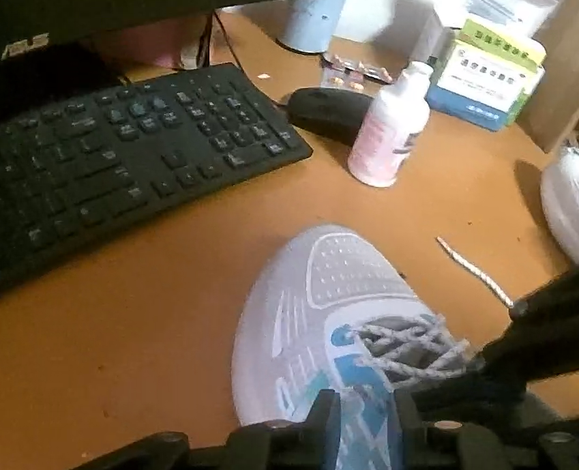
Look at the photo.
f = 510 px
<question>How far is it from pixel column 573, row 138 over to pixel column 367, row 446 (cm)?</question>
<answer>about 62.9 cm</answer>
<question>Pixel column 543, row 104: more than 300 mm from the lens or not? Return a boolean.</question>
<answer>true</answer>
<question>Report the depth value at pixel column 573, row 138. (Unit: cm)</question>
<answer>about 63.0 cm</answer>
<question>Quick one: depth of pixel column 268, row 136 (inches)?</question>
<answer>about 15.9 in</answer>
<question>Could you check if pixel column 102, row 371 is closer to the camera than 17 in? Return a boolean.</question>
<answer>true</answer>
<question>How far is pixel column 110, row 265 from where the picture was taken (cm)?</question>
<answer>about 30.5 cm</answer>
